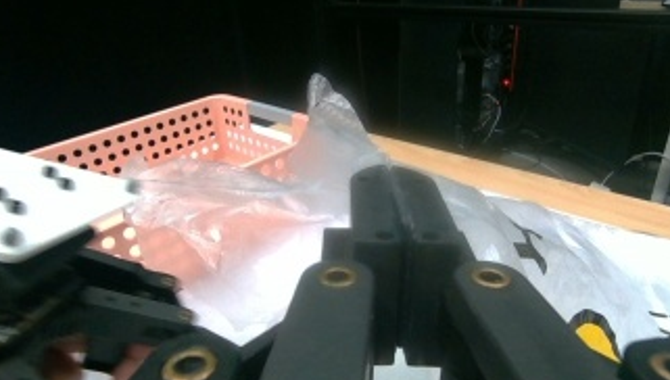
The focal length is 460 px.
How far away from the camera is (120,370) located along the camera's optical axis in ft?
0.71

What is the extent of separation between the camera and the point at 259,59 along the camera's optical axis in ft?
5.17

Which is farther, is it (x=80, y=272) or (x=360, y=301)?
(x=80, y=272)

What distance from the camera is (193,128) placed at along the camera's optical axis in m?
0.55

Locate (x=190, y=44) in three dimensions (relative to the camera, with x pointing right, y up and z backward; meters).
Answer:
(-0.420, 0.425, -1.344)

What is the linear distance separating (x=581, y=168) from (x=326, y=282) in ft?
6.46

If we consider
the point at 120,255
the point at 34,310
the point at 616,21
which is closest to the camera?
the point at 34,310

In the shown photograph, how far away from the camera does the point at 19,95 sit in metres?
1.04

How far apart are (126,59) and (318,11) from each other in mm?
576

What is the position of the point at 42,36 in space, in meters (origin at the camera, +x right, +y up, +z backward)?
(-0.660, 0.347, -1.046)

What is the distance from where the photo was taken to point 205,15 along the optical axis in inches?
53.37

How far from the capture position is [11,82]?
1.02m

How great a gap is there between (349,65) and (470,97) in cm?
61.2

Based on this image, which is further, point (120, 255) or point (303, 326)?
point (120, 255)

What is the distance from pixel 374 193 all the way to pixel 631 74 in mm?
1826

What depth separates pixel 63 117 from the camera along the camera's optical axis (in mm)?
1126

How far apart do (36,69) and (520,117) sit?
1.79m

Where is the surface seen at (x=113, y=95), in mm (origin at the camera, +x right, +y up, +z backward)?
(-576, 248, -1204)

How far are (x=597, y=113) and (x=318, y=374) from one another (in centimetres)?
195.6

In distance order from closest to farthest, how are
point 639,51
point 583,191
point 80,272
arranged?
point 80,272 → point 583,191 → point 639,51

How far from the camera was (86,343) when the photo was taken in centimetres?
21.0

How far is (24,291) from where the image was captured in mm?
178

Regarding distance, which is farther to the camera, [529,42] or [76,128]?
[529,42]
